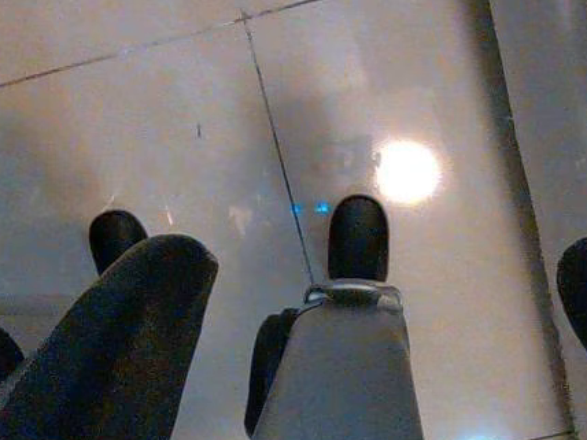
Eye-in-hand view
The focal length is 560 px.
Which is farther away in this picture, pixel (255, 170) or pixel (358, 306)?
pixel (255, 170)
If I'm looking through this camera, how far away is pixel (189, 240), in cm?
10.4
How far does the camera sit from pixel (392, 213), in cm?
62.2
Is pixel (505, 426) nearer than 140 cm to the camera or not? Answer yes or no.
Yes
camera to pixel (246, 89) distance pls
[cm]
62.1
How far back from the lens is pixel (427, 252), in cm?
62.3
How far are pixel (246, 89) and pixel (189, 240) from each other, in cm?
53.9
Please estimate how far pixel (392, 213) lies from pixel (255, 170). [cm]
16.2
